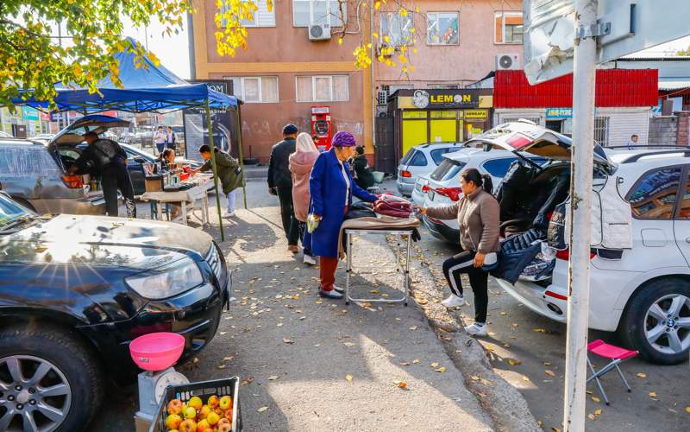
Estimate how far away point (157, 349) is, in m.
3.195
